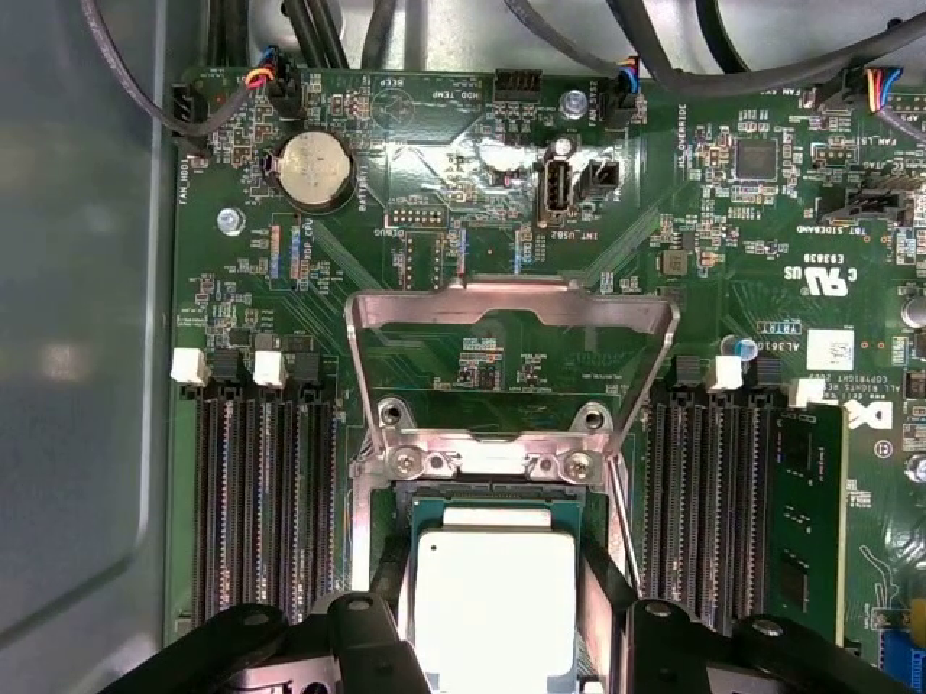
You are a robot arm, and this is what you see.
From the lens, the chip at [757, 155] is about 16.0 cm away.
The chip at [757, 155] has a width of 1.1 cm.
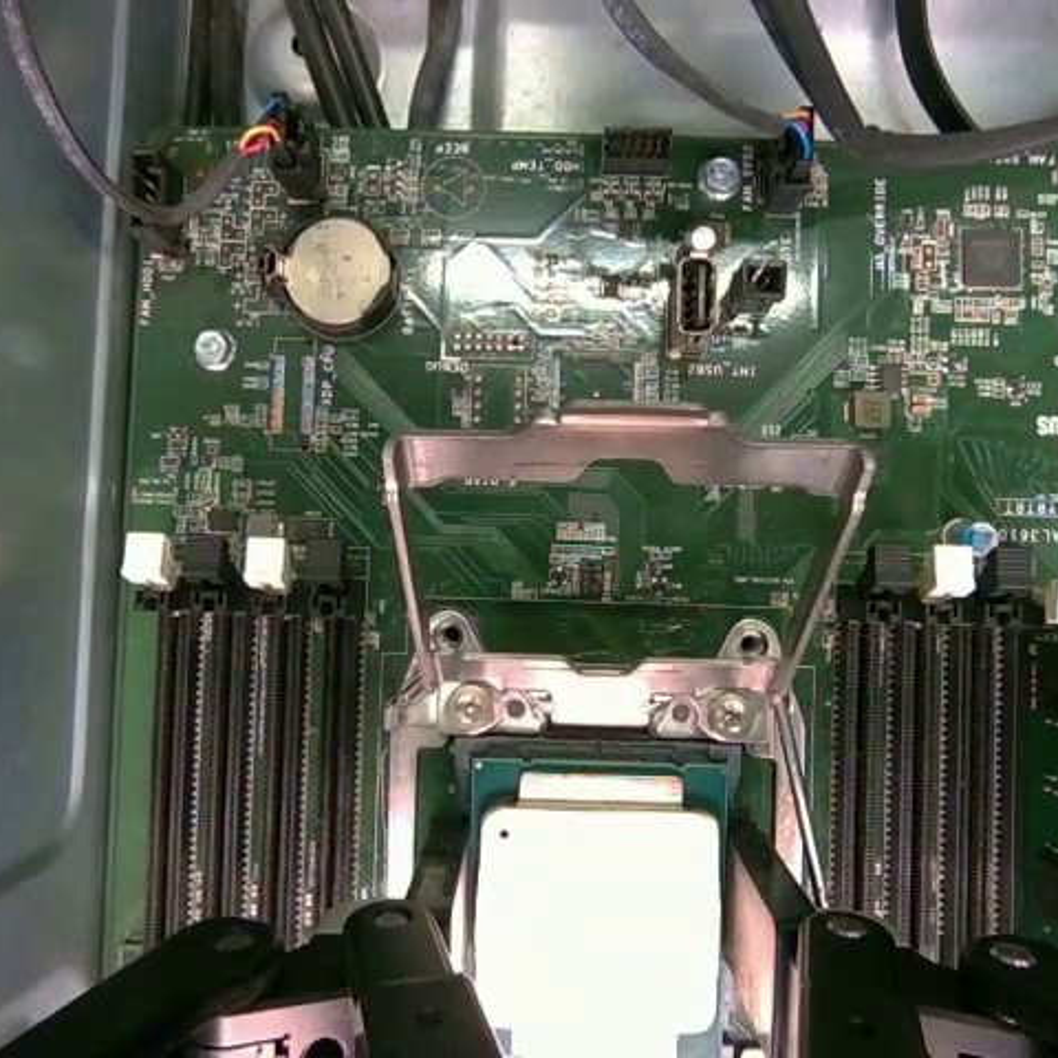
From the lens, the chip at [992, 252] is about 16.4 cm away.
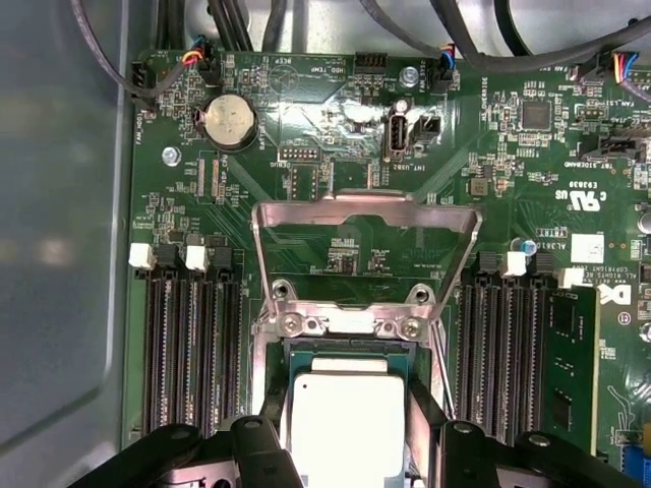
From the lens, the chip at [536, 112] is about 16.2 cm away.
